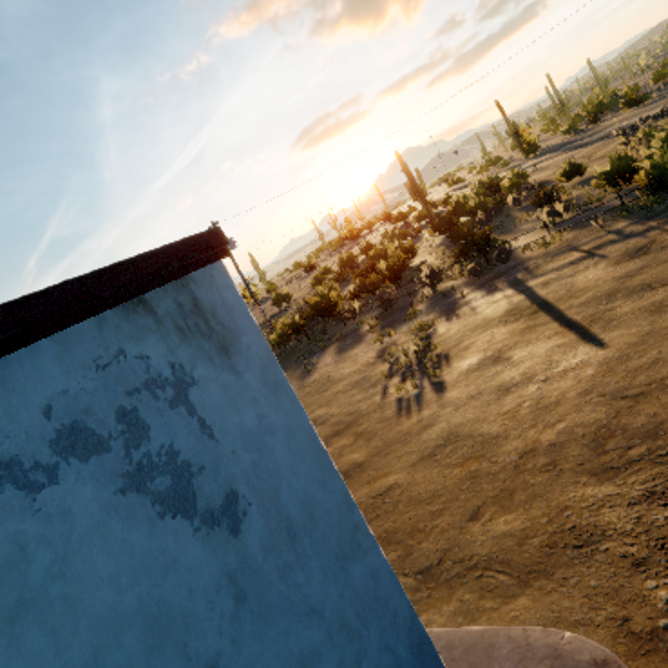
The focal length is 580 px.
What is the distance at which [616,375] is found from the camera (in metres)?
10.9

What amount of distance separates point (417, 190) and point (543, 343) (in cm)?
4770

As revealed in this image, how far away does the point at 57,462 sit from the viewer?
304 centimetres

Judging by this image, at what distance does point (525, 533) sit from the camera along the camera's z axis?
7.98 metres

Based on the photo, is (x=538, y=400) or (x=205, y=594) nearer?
(x=205, y=594)

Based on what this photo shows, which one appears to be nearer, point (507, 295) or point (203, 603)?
point (203, 603)

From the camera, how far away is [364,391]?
17867mm

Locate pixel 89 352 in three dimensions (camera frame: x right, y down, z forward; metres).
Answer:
(-1.52, 0.11, 3.43)

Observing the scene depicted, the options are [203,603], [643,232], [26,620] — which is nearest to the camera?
[26,620]

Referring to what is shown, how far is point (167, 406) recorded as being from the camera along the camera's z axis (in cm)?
379

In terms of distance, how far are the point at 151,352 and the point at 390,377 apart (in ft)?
47.9

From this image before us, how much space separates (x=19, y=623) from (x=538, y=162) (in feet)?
237

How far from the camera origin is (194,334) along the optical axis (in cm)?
421

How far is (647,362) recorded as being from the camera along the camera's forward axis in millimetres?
10790

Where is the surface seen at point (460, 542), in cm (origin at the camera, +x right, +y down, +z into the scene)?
(168, 285, 847)

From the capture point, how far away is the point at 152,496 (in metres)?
3.47

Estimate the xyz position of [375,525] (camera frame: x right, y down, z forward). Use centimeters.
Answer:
(61, 315, 996)

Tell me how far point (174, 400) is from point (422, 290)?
1014 inches

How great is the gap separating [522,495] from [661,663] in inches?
132

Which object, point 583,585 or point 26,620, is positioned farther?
point 583,585

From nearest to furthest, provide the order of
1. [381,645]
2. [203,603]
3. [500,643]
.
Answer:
[203,603]
[381,645]
[500,643]

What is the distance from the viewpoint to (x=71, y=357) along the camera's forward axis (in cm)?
332

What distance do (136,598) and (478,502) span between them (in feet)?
22.5
